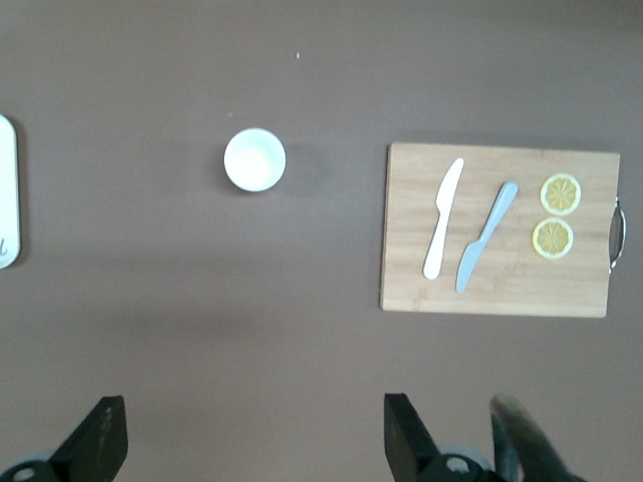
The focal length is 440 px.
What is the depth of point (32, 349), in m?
0.64
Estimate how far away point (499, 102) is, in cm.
62.3
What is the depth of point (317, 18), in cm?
61.5
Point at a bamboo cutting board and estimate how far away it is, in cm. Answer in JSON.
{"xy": [513, 282], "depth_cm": 62.6}
